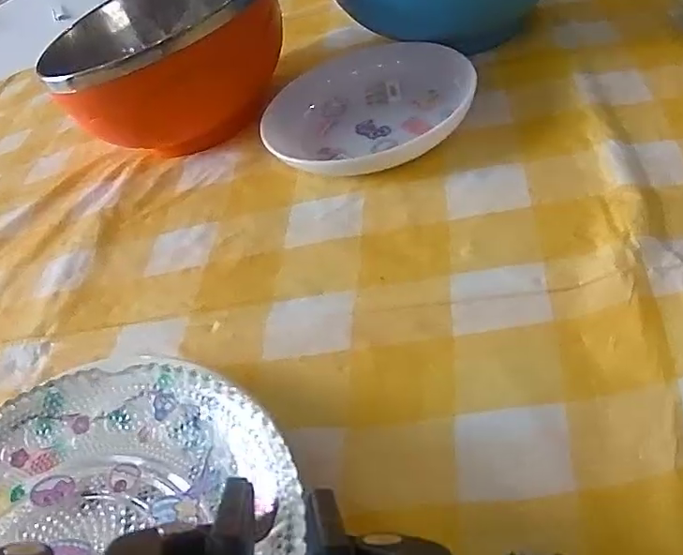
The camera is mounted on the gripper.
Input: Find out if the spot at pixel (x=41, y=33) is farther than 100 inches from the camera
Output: No.
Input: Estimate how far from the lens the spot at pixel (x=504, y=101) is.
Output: About 28.7 centimetres.
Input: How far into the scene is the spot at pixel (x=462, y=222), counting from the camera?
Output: Estimated at 24.0 centimetres.
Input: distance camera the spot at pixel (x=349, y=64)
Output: Close to 32.4 centimetres.
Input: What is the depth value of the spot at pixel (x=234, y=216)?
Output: Close to 28.5 centimetres.
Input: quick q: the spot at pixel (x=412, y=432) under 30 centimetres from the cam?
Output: Yes.
